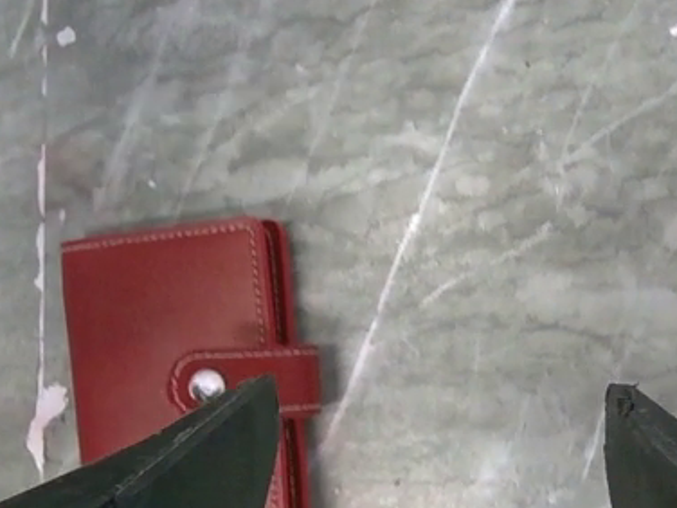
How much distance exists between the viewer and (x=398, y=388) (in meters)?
0.243

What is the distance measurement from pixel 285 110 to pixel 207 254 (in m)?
0.052

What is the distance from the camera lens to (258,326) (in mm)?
244

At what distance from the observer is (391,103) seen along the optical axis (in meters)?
0.246

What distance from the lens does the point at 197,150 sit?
0.888 feet

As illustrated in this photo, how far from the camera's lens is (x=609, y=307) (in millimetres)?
220

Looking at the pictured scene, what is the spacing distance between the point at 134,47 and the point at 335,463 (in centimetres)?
15.4

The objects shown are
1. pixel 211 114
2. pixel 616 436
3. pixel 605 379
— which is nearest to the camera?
pixel 616 436

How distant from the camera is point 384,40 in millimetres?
248

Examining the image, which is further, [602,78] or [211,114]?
[211,114]

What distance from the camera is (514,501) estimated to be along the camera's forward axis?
22.9 cm

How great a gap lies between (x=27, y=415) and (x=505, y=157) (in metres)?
0.191

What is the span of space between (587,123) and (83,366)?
7.01 inches

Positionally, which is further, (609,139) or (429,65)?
(429,65)

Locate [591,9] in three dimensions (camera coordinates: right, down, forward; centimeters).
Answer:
(7.4, -7.2, 22.4)

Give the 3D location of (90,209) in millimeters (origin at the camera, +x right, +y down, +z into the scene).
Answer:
(-83, -15, 285)

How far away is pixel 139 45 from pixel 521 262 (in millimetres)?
148

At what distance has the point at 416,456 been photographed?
0.241m

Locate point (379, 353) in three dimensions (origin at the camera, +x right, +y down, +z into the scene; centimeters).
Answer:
(1.3, 3.2, 24.6)

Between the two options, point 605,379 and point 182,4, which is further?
point 182,4

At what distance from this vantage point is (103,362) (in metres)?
0.265

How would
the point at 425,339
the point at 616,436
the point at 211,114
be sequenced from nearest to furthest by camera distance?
the point at 616,436, the point at 425,339, the point at 211,114

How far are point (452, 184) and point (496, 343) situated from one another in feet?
0.164
